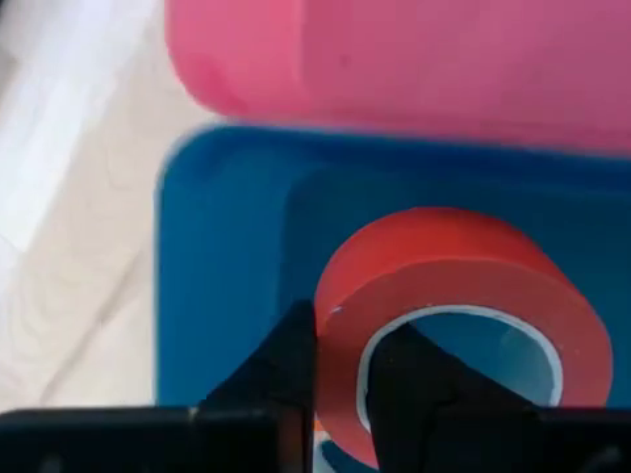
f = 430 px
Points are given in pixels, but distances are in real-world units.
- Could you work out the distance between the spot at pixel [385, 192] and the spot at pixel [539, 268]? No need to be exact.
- Best guess: 3 inches.
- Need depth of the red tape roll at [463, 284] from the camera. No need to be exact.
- Roughly 3 inches from the viewpoint.
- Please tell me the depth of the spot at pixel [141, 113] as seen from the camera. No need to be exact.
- I'd say 7 inches.
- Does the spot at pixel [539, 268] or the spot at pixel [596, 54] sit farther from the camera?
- Farther: the spot at pixel [596, 54]
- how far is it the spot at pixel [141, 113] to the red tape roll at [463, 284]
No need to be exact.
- ~6 inches
